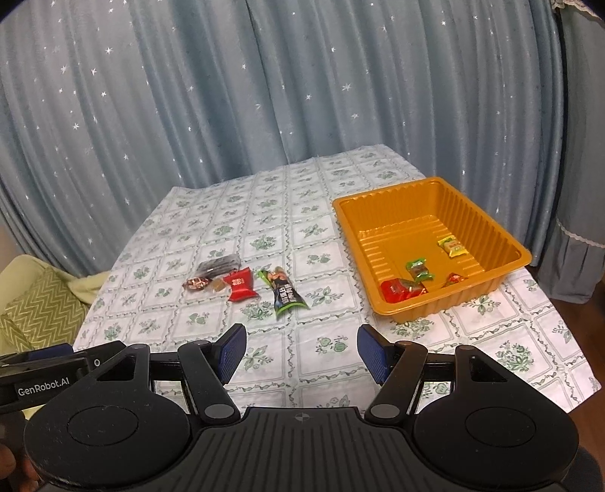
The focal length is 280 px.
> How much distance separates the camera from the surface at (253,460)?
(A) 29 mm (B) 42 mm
B
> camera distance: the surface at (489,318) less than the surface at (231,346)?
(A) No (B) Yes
A
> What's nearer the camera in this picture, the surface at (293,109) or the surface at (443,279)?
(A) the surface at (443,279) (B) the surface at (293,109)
A
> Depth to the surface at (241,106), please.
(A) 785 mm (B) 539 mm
A
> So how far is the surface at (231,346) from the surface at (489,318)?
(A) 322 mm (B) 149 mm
A
